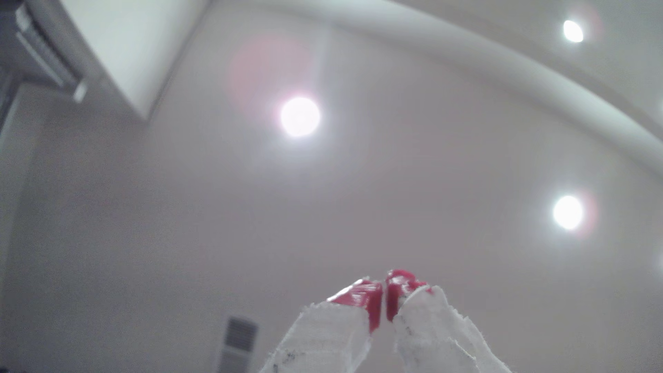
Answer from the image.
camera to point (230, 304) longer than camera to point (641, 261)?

no

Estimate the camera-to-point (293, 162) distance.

about 170 centimeters

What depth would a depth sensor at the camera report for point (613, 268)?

about 182 centimeters

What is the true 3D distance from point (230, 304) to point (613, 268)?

about 189 centimeters

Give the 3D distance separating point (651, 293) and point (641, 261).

about 25 centimeters

